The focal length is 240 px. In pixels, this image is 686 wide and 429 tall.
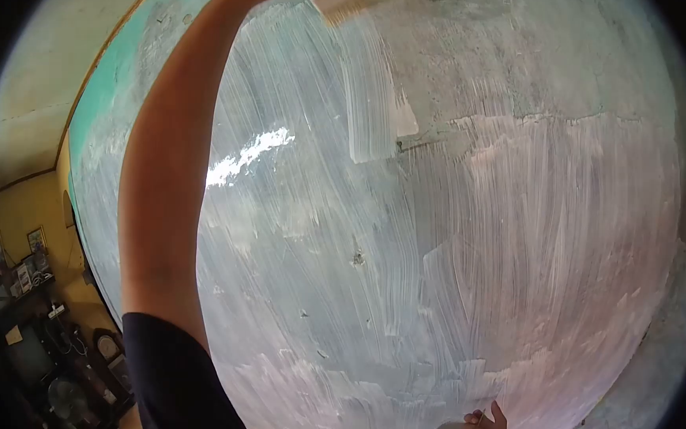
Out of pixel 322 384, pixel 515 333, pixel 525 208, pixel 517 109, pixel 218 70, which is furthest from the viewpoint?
pixel 322 384

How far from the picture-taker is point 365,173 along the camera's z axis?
36.5cm

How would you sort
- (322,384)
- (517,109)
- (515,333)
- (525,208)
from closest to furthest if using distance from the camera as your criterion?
(517,109)
(525,208)
(515,333)
(322,384)

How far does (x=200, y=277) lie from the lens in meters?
0.545

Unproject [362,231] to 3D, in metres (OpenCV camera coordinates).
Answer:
(0.031, 0.028, 0.393)

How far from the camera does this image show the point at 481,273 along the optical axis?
0.357 m

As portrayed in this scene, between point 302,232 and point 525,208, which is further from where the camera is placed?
point 302,232

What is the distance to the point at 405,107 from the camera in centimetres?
31.7

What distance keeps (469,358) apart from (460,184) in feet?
1.263

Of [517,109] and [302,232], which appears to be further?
[302,232]

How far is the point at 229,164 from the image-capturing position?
0.425 metres

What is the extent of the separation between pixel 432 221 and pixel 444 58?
0.251 m

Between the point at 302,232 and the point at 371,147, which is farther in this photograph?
the point at 302,232

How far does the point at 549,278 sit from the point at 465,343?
0.709 ft

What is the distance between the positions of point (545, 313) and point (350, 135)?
522mm

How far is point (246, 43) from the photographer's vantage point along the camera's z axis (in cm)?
34.2

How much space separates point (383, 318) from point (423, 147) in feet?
1.035

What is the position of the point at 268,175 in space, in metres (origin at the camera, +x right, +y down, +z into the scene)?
(-0.128, -0.069, 0.406)

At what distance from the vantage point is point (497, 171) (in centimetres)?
30.5

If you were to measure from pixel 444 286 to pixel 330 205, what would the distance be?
240 mm

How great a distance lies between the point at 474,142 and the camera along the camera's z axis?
0.305 m

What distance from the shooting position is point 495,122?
0.285 m

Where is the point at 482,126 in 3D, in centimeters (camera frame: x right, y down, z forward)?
(20.2, -12.9, 29.4)
